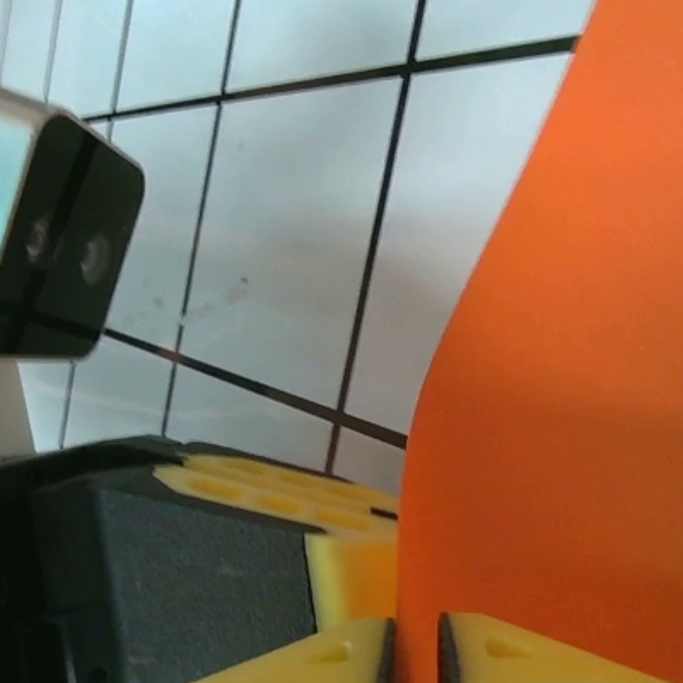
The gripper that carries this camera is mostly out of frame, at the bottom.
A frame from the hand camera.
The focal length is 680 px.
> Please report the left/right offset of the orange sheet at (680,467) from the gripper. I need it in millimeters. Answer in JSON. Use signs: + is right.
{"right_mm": 49}
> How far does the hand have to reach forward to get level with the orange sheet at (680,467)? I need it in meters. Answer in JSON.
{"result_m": 0.038}
